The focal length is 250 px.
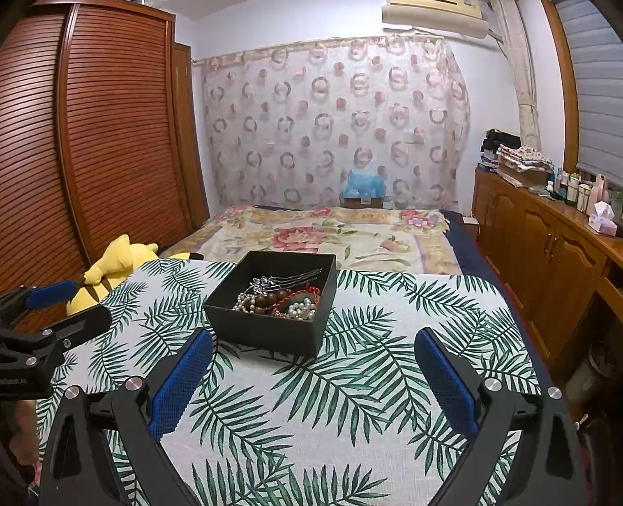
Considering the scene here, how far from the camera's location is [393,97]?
1.665m

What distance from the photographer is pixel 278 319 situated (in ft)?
0.769

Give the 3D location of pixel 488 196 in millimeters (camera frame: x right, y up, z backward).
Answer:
(1361, 452, -1578)

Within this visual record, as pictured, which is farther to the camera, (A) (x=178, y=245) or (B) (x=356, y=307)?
(A) (x=178, y=245)

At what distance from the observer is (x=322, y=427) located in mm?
182

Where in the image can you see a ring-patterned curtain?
[335,120]

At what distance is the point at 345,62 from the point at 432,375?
2.207 m

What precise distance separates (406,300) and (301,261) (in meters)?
0.153

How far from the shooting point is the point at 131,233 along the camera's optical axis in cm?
96.2

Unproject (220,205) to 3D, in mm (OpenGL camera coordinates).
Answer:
(-918, 481, -2405)

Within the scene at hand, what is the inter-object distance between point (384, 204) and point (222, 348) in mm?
2004

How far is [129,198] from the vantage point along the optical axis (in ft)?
3.055

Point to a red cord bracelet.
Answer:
(311, 290)

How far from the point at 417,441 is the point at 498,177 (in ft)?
6.275

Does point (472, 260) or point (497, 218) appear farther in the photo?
point (497, 218)

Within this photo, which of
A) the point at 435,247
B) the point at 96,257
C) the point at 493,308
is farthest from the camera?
the point at 435,247

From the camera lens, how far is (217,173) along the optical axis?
224.8 centimetres

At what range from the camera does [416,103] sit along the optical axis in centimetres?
163.1

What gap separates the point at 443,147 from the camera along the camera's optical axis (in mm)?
1725
